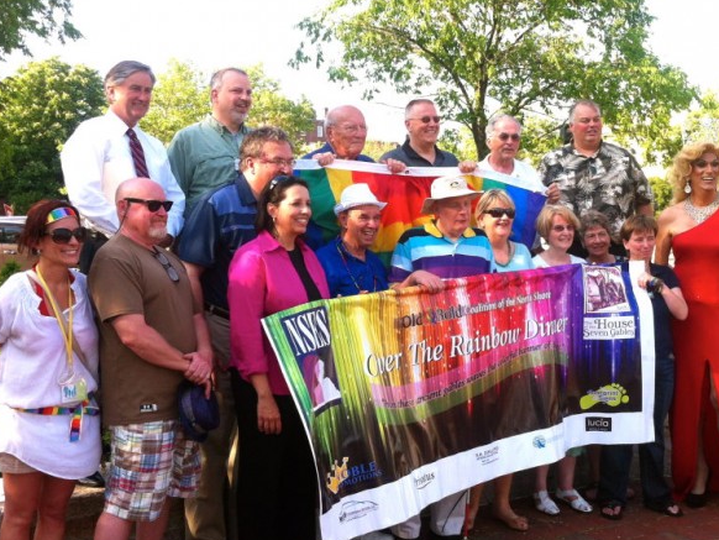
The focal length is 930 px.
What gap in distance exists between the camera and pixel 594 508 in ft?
20.5

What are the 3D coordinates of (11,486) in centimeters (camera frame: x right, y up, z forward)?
(-149, -93, 408)

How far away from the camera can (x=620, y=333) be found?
6119mm

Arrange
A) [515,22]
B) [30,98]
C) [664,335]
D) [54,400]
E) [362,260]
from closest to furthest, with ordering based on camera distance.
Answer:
[54,400]
[362,260]
[664,335]
[515,22]
[30,98]

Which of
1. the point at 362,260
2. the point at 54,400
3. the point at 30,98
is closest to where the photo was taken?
the point at 54,400

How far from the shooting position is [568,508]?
6250 mm

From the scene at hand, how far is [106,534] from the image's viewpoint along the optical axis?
4296 millimetres

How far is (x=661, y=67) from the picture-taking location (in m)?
21.2

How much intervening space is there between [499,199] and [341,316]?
1.43 m

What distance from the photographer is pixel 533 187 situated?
6688 millimetres

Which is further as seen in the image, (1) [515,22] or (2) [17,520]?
(1) [515,22]

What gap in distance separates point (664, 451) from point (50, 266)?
14.4 ft

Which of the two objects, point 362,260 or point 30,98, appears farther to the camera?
point 30,98

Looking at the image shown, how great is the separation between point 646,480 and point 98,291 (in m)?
3.95

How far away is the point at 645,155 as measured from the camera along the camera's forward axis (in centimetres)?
2249

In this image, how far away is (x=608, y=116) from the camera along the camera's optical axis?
20.8 m

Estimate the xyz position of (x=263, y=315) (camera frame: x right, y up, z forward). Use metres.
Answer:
(-0.47, -0.22, 4.61)

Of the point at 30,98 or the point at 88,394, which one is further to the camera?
the point at 30,98

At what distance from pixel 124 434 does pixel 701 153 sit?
13.9ft

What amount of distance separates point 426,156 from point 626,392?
6.90 ft

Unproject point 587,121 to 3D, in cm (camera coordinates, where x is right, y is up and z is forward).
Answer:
(167, 109, 676)

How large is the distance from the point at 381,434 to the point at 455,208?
1387mm

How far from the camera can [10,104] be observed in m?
15.6
